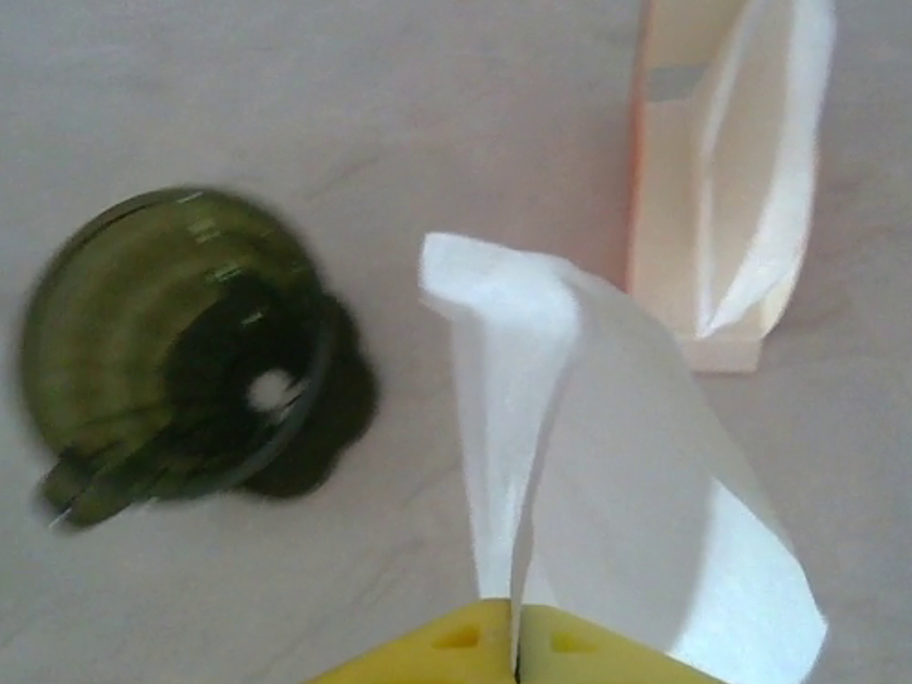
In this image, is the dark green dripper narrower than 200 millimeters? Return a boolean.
True
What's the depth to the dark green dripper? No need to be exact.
284 millimeters.
